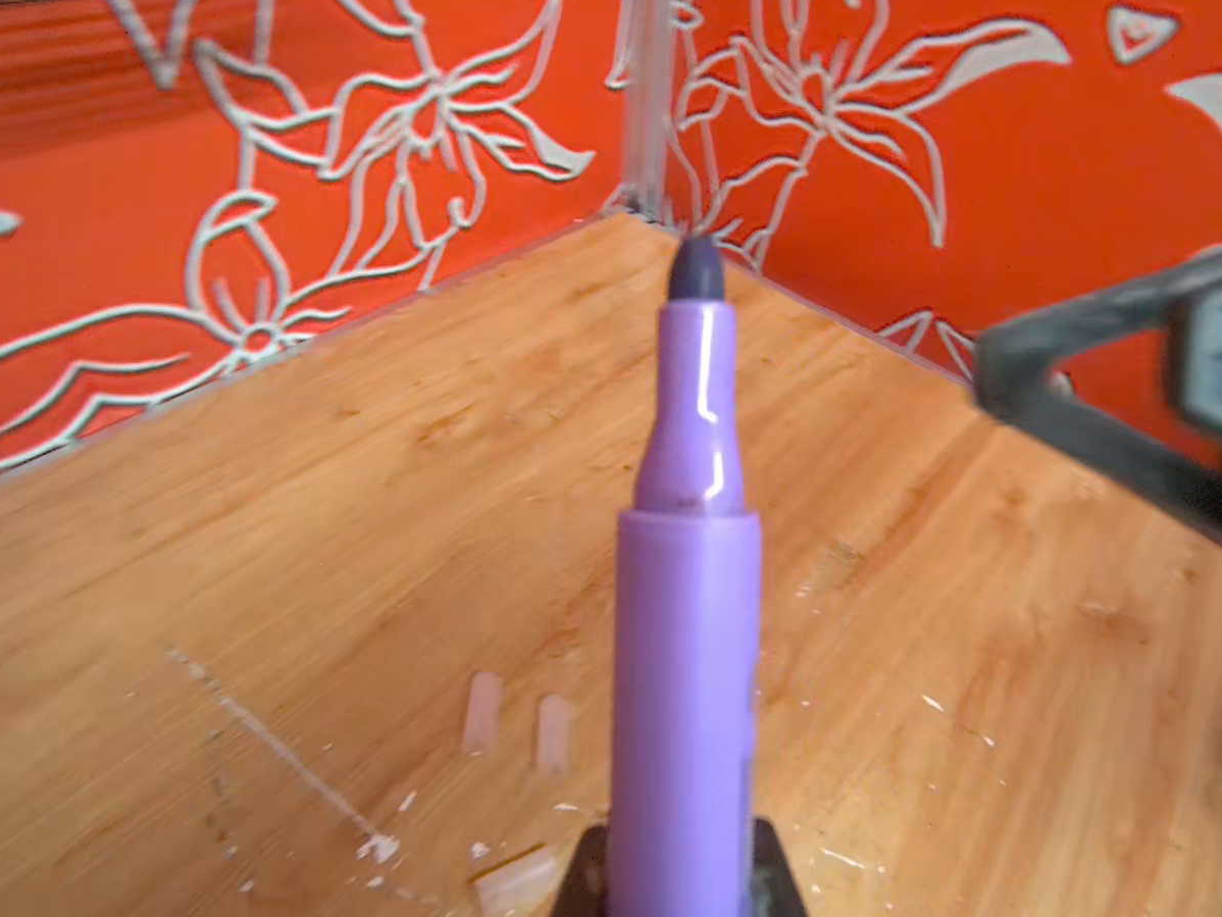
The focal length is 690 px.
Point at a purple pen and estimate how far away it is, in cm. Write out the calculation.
Pixel: (690, 532)
Edges: (616, 638), (758, 642)
Apparent span = √((758 - 616)² + (642 - 638)²) = 142 px
Actual span ≈ 1.4 cm
Distance from the camera = focal length · actual span / apparent span = 690 · 1.4 / 142 = 6.8 cm
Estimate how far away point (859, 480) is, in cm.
51.7
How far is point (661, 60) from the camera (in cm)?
74.7
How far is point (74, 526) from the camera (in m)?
0.432
